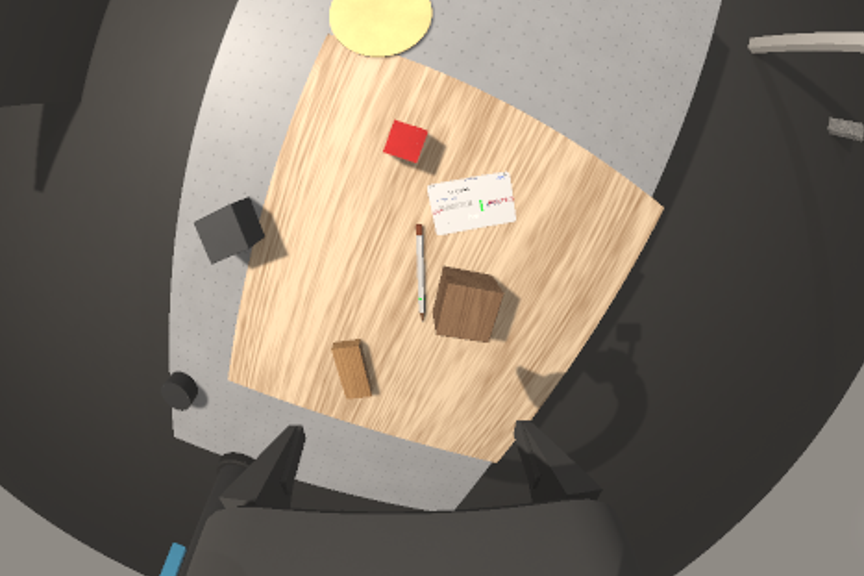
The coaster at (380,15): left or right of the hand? Left
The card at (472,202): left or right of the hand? Right
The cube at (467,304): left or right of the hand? Right
